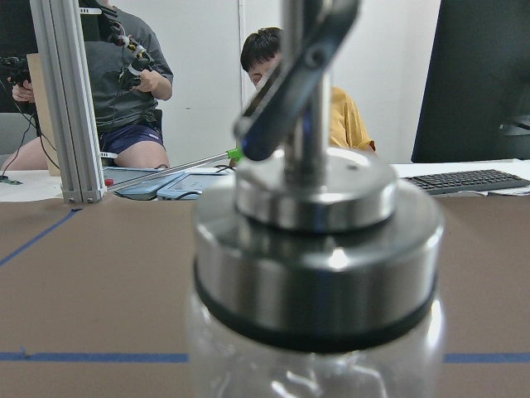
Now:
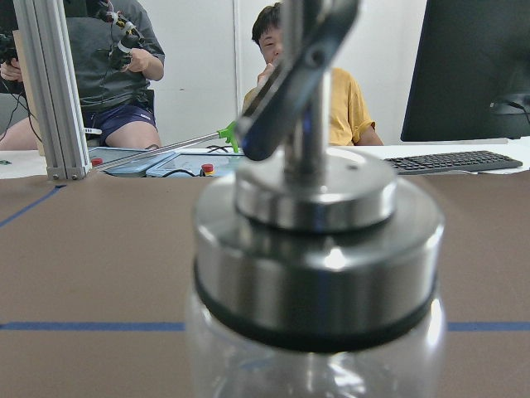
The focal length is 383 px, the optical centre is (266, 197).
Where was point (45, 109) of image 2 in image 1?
[63, 134]
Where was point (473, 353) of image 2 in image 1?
[503, 386]
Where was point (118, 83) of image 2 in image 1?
[127, 103]
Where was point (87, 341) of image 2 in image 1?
[115, 373]
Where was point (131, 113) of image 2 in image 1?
[139, 132]
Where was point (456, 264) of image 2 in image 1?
[478, 291]
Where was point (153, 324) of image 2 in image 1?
[179, 355]
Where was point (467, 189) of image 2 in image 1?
[481, 211]
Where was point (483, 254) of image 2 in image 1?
[503, 281]
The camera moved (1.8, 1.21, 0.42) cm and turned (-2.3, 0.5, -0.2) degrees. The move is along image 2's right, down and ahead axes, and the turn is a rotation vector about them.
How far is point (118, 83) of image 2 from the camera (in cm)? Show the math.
Same point in image 1: (127, 103)
Lens distortion: small
Corrected for the turn = (127, 103) rotated by (2.3, -0.5, 0.2) degrees = (122, 86)
Parallax in x = 122 - 118 = 4 px, too small to triangulate
Depth ≈ 162.0 cm
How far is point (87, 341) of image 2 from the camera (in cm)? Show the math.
Same point in image 1: (115, 373)
Lens distortion: small
Corrected for the turn = (115, 373) rotated by (2.3, -0.5, 0.2) degrees = (113, 355)
Parallax in x = 113 - 87 = 26 px
Pixels from centre = 113 - 266 = -153 px
Depth = (focal length * move right - pixels from centre * move ahead) / parallax = (383 * 1.8 - (-153) * 0.42) / 26 = (689.4 - (-64.26)) / 26 = 753.66 / 26 = 29.0 cm
